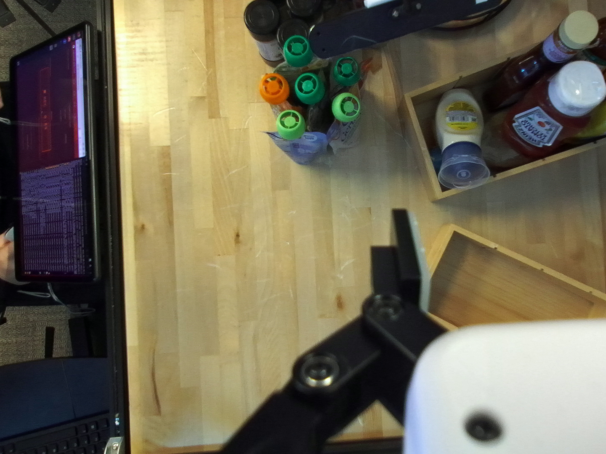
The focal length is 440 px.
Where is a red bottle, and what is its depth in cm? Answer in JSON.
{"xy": [546, 119], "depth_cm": 49.6}
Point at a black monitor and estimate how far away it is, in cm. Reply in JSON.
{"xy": [52, 68], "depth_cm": 64.8}
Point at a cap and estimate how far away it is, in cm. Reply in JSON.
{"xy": [576, 87], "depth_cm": 44.3}
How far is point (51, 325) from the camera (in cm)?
141.8
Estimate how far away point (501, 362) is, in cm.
7.3
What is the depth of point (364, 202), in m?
0.64
